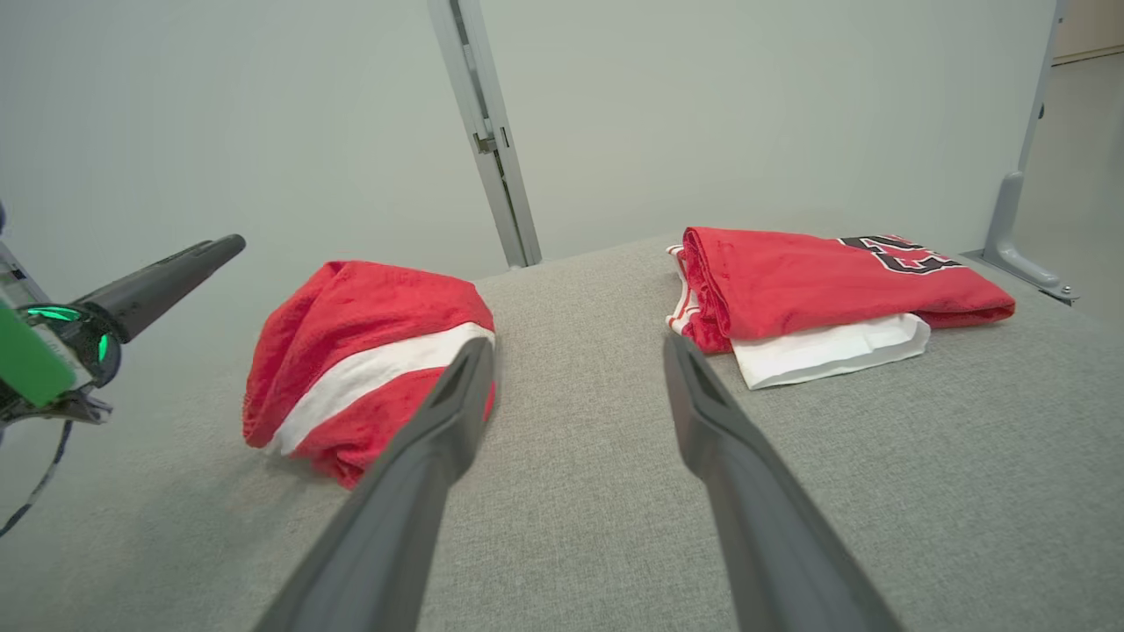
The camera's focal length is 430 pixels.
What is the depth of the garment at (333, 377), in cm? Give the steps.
Real span ≈ 16.1 cm
Edges: (269, 445), (433, 274)
Span in pixels = √((433 - 269)² + (445 - 274)²) = 237 px
Depth = focal length · real span / span in pixels = 430 · 16.1 / 237 = 29.2 cm
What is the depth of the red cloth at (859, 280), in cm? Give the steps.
Real span ≈ 20.2 cm
Edges: (693, 290), (977, 274)
Span in pixels = √((977 - 693)² + (290 - 274)²) = 284 px
Depth = focal length · real span / span in pixels = 430 · 20.2 / 284 = 30.6 cm
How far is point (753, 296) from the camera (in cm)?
31.7
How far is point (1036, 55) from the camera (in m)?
0.708
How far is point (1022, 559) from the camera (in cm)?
18.2
